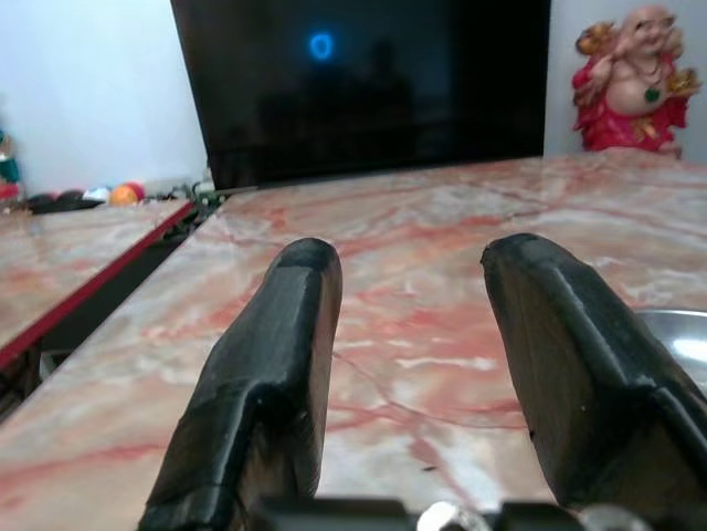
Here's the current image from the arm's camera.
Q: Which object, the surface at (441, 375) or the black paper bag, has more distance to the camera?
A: not in frame
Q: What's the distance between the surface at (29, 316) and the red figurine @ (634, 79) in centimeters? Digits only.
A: 145.8
